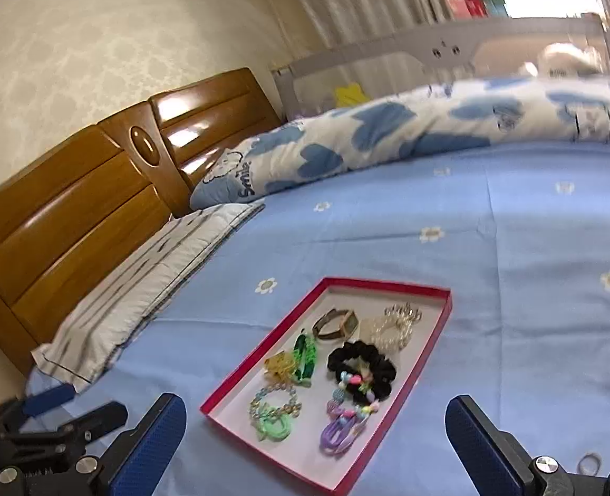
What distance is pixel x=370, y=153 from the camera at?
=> 955 mm
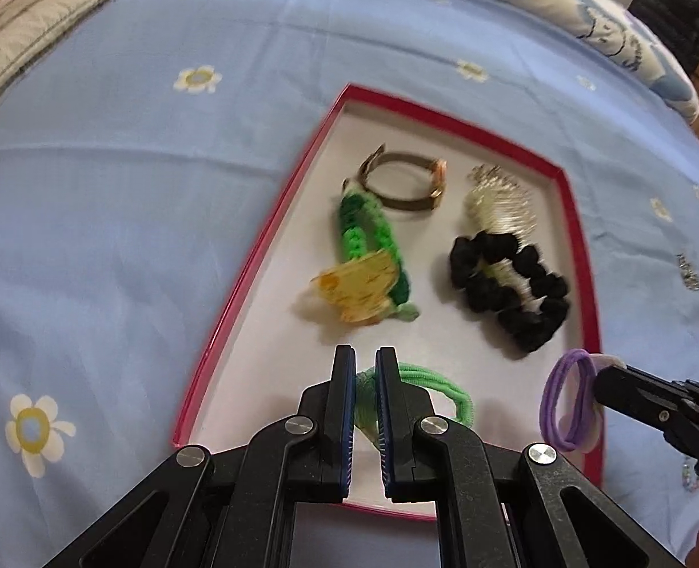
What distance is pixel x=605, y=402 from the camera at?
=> 124 mm
